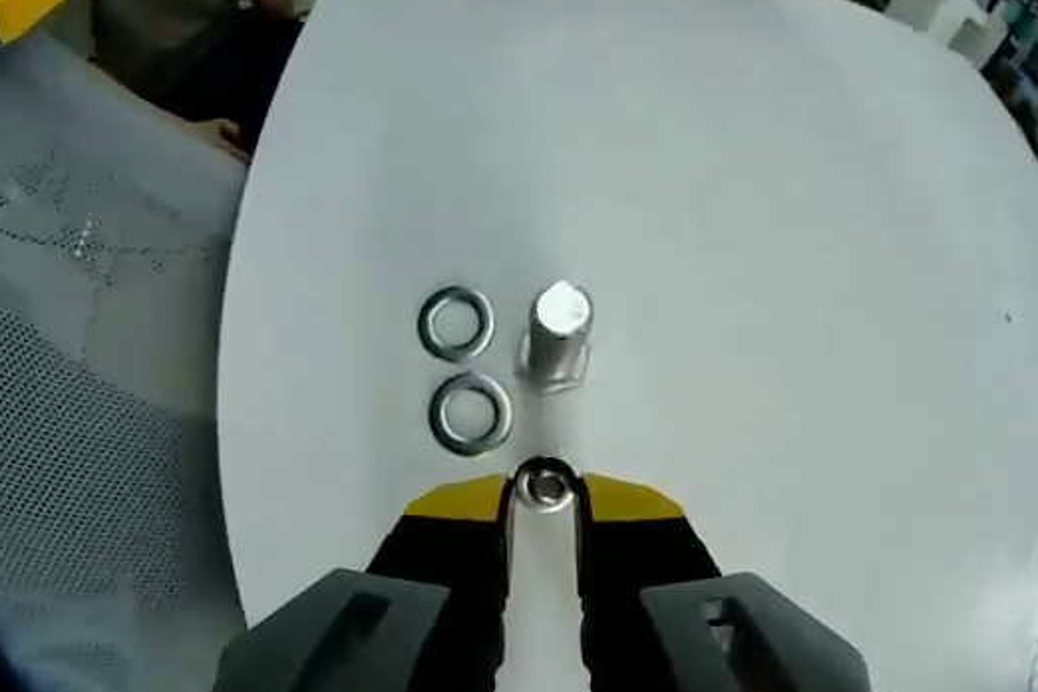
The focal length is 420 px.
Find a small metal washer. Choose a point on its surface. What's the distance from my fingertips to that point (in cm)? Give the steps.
Where the fingertips would meet: pixel (561, 464), depth ≈ 12.8 cm
Small metal washer: pixel (480, 382), depth ≈ 17.8 cm
Ahead = object depth - fingertip depth = 17.8 - 12.8 = 5.0 cm
Right of the fingertips ≈ -3.1 cm
Down from the fingertips ≈ -1.7 cm
Straight-line distance = √(ahead² + right² + down²) = √(5.0² + (-3.1)² + (-1.7)²) = 6.1 cm
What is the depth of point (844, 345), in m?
0.182
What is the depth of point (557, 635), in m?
0.134
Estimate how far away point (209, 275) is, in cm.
20.8
